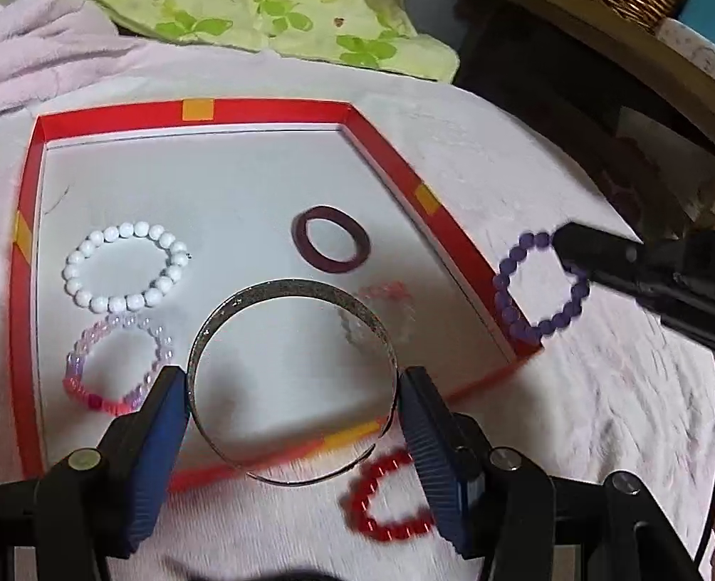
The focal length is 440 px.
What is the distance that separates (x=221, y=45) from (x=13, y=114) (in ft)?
0.953

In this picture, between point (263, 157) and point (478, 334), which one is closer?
point (478, 334)

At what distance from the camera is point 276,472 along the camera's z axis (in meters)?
0.173

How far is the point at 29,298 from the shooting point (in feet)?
0.553

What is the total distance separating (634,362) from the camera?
32.4 cm

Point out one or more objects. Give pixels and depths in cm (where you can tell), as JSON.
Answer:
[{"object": "white bead bracelet", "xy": [125, 268]}, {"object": "pink bead bracelet", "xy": [119, 361]}, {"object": "silver bangle", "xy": [290, 380]}, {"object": "red-rimmed tray", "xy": [27, 273], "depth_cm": 17.3}, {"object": "dark maroon ring", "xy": [330, 238]}, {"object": "red bead bracelet", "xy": [386, 500]}]

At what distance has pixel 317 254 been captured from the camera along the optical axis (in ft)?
0.842

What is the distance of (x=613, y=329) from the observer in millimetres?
346

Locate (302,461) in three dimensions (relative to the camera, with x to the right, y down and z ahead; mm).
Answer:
(-22, 75, 180)

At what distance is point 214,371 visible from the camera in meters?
0.192

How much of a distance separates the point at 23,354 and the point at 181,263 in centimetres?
9.8

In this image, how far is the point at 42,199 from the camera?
8.50 inches

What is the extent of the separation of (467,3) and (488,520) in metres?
1.156

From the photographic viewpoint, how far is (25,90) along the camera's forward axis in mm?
299

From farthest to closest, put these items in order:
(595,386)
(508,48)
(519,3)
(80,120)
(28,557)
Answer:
(508,48)
(519,3)
(595,386)
(80,120)
(28,557)

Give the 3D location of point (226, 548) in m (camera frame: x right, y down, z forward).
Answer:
(-0.048, 0.104, 0.147)

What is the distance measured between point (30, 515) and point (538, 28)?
4.011 ft

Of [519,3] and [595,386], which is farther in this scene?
[519,3]
